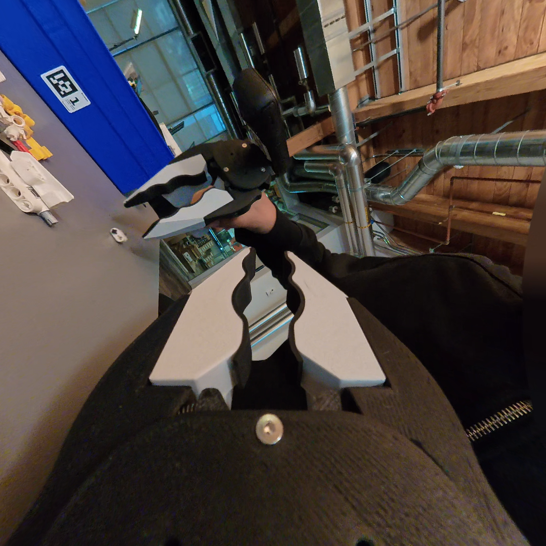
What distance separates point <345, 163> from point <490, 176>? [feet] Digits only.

4.5

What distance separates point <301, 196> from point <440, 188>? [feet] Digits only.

8.0

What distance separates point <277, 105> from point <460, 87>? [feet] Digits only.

8.5

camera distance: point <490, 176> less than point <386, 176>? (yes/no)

yes

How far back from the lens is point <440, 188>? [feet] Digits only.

8.9

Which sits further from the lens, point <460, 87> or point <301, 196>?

point <301, 196>

